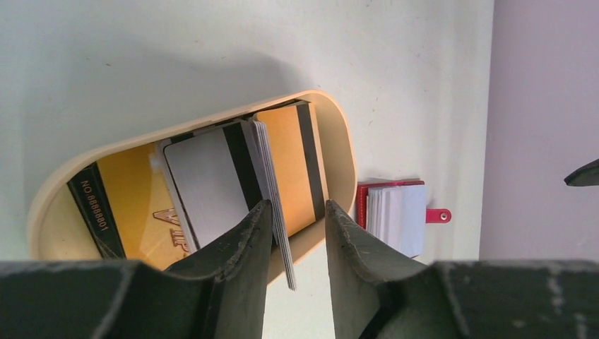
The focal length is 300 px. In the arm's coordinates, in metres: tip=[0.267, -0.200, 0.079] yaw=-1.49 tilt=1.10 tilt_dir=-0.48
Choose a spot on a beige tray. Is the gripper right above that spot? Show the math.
Beige tray: pixel (61, 241)
Spot straight below the gripper: (246, 200)
Error right in the image ≈ -0.085 m
Error up in the image ≈ -0.011 m
Image right, in the arm's axes = (cos(yaw), sin(yaw)) = (cos(-1.49), sin(-1.49)) = (0.081, -0.997)
Image up, in the arm's axes = (-sin(yaw), cos(yaw)) = (0.997, 0.081)
Move = error right × image right + error up × image up = -0.085 × (0.081, -0.997) + (-0.011) × (0.997, 0.081) = (-0.018, 0.084) m
New position = tip + move = (0.267, -0.200) + (-0.018, 0.084) = (0.249, -0.116) m
Length of the move = √((-0.018)² + 0.084²) = 0.086 m
Lined up (within 0.02 m)? 0.086 ≥ 0.02, so no
